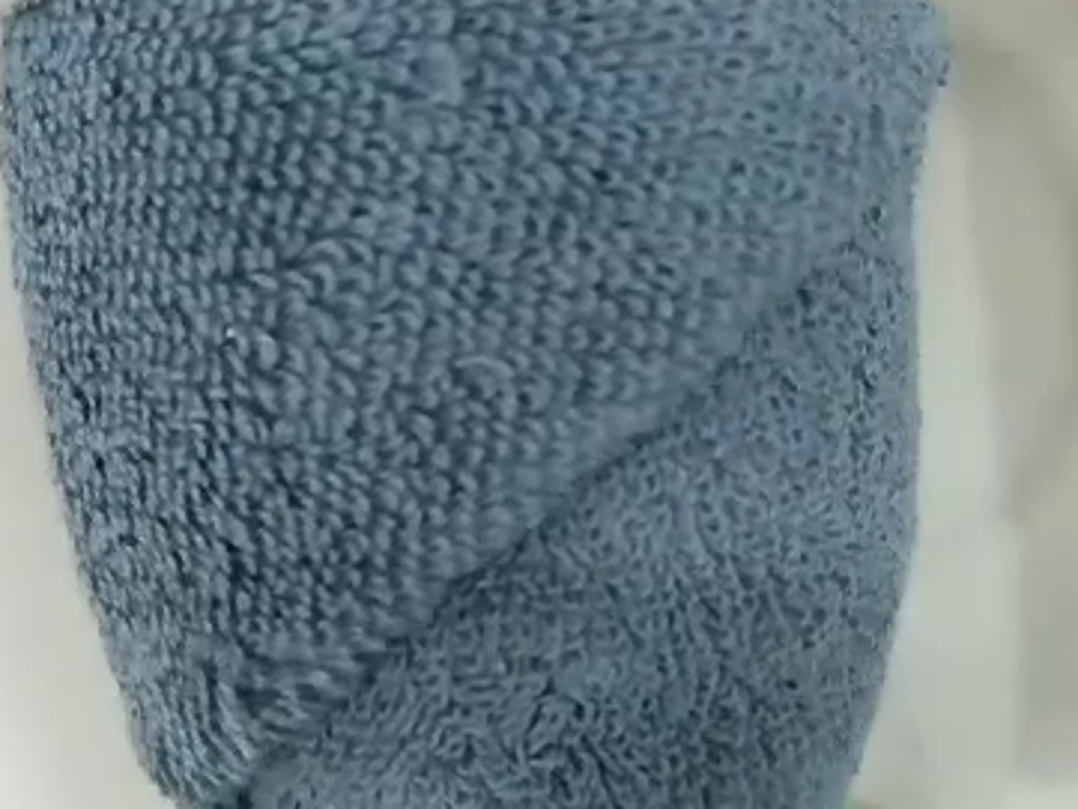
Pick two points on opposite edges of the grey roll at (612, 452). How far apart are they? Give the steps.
True span ≈ 7.0 cm
Opposite edges: (64, 498), (918, 427)
Span in pixels = √((918 - 64)² + (498 - 427)²) = 857 px
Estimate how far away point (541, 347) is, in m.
0.073
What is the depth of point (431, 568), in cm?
7.7
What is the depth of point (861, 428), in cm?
8.4
